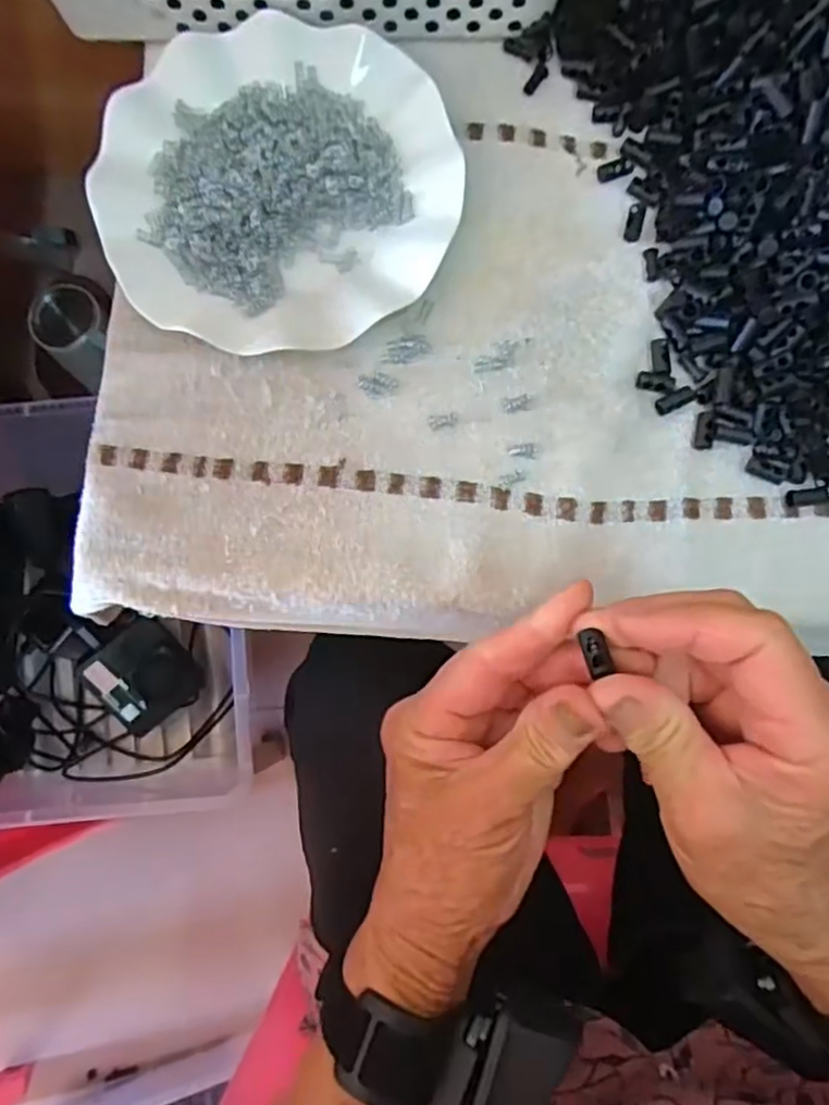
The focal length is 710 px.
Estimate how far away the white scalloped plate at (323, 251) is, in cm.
37.2
